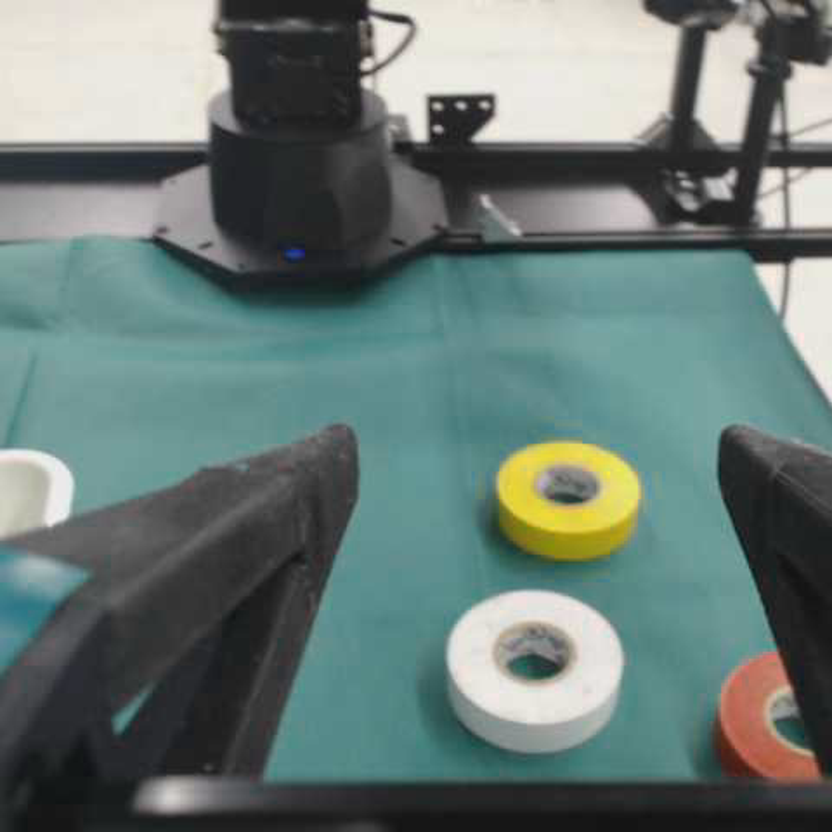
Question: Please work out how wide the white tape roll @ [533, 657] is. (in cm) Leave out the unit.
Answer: 7.4

